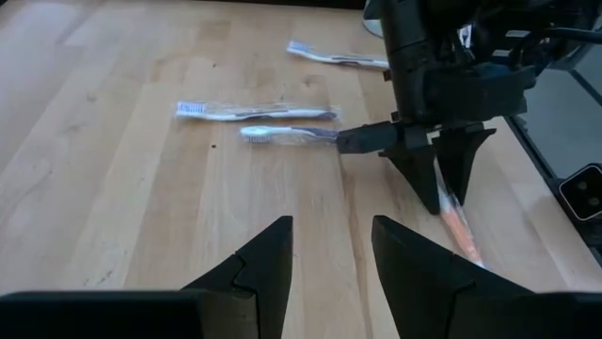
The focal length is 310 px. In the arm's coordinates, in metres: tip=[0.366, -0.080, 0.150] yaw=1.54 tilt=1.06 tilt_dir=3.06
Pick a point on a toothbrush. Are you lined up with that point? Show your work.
Toothbrush: at (297, 48)
Spot straight below the gripper: (297, 331)
Error right in the picture ≈ -0.008 m
Error up in the picture ≈ 0.370 m
Picture right, in the arm's axes = (cos(yaw), sin(yaw)) = (cos(1.54), sin(1.54)) = (0.031, 1.000)
Picture up, in the arm's axes = (-sin(yaw), cos(yaw)) = (-1.000, 0.031)
Move = error right · picture right + error up · picture up = -0.008 · (0.031, 1.000) + 0.370 · (-1.000, 0.031) = (-0.370, 0.003) m
Goal = tip + move = (0.366, -0.080) + (-0.370, 0.003) = (-0.004, -0.077) m
Distance to move = √((-0.370)² + 0.003²) = 0.370 m
Lined up (within 0.02 m)? 0.370 ≥ 0.02, so no
